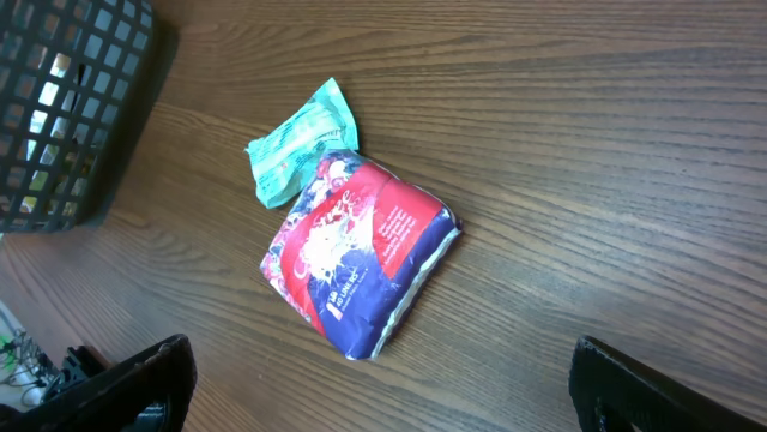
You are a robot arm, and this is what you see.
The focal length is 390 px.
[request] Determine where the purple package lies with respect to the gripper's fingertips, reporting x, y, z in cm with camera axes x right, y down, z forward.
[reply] (-0.8, -2.1, 18.9)
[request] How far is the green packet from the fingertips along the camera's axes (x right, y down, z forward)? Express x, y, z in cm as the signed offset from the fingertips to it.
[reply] (-5.7, -11.1, 26.4)
